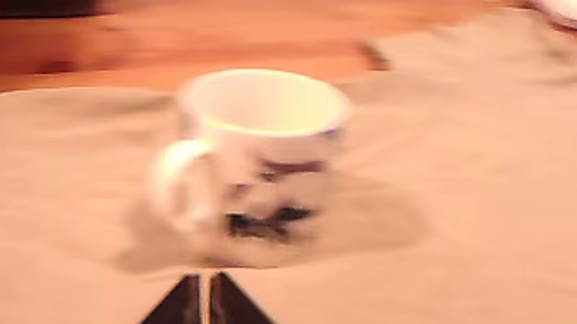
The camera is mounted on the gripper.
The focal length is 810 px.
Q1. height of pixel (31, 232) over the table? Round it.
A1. 0.00 m

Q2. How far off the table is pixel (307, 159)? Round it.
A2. 0.05 m

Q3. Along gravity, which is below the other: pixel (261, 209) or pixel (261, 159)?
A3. pixel (261, 209)

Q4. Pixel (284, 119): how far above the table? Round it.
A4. 0.05 m

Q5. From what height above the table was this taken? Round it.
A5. 0.24 m

